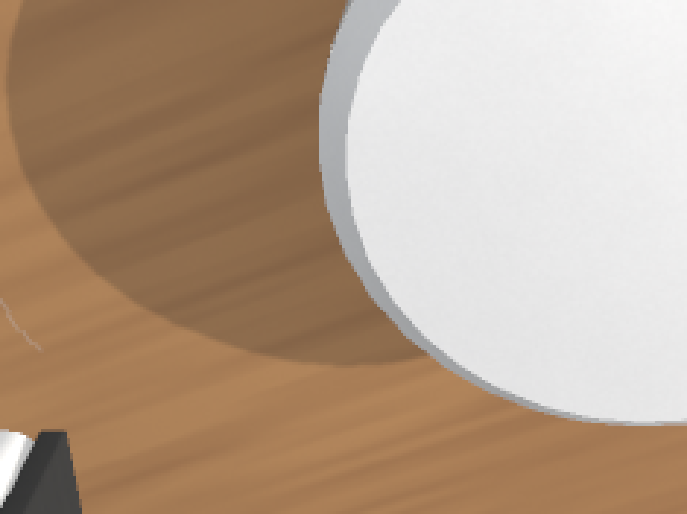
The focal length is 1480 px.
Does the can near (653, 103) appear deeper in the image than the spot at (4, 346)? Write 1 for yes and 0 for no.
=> 0
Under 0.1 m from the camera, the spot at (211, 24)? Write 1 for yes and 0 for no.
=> 0
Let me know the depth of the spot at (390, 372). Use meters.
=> Roughly 0.245 m
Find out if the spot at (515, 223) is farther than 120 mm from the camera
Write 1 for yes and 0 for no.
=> 1
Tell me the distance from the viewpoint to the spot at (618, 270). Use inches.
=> Roughly 7.4 in
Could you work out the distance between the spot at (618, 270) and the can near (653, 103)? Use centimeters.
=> Roughly 2.4 cm
